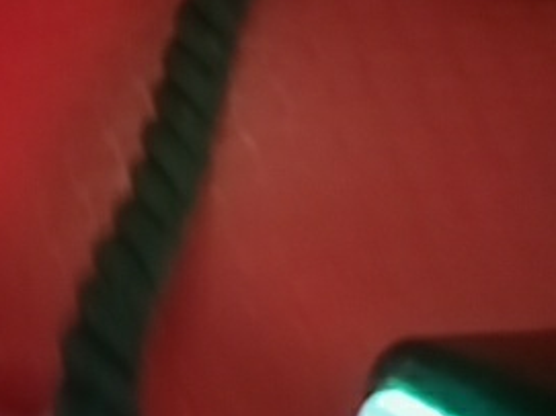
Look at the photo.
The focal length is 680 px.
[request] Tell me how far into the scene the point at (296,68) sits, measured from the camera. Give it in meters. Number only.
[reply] 0.130
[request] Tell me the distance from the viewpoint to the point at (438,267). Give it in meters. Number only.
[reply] 0.131
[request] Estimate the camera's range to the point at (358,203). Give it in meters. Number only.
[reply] 0.130
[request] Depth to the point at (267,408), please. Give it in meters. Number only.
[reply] 0.126
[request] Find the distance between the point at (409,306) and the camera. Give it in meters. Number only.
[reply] 0.130
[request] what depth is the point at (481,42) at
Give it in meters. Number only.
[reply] 0.134
